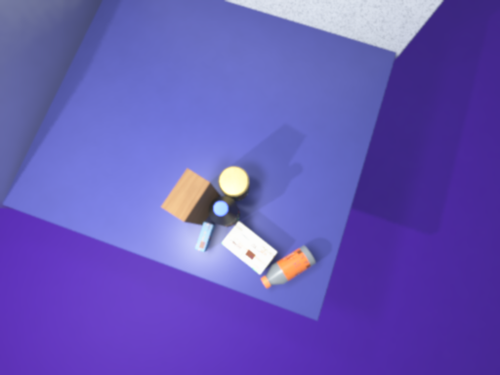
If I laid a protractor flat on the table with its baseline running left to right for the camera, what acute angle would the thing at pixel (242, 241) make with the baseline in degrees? 38
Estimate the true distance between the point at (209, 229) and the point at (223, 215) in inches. 5
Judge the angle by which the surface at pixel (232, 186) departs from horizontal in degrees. 0
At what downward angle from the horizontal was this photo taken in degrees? 80
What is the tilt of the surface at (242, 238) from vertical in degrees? 90
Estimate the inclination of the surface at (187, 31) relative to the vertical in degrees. 90
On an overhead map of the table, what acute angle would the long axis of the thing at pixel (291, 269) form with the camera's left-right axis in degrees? 32
